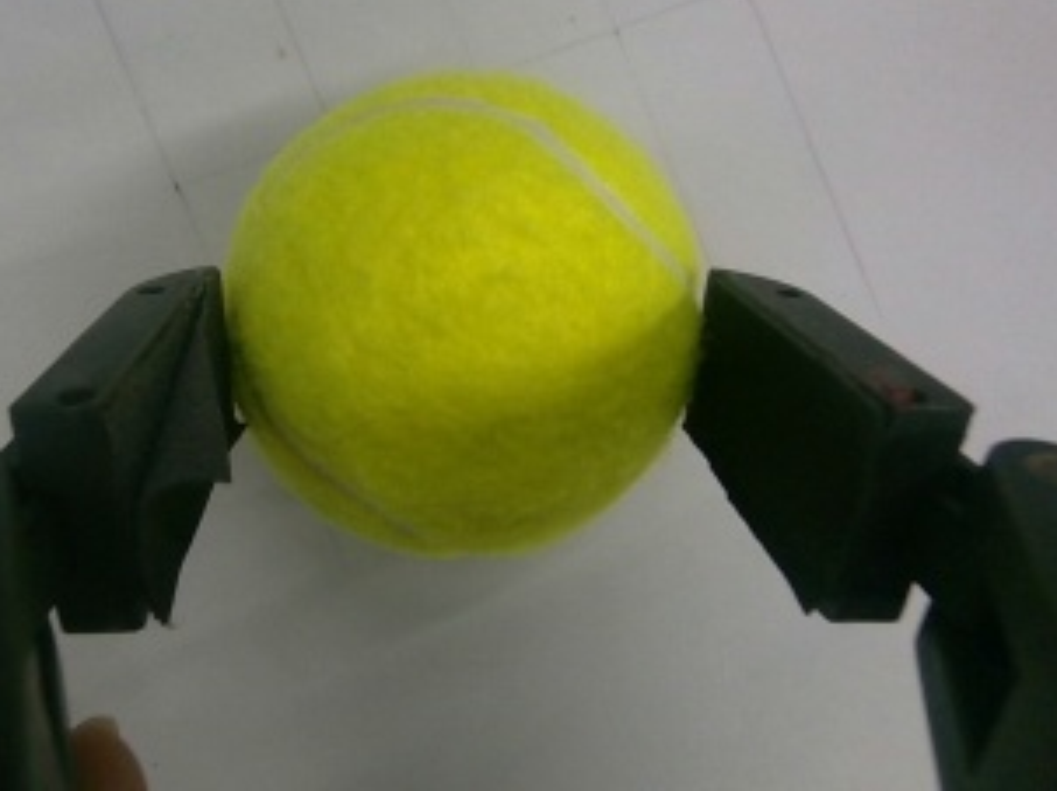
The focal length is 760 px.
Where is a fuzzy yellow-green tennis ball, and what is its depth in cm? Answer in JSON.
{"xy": [467, 264], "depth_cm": 7.8}
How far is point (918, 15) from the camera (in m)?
0.162
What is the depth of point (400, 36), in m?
0.143
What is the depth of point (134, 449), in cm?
7.4
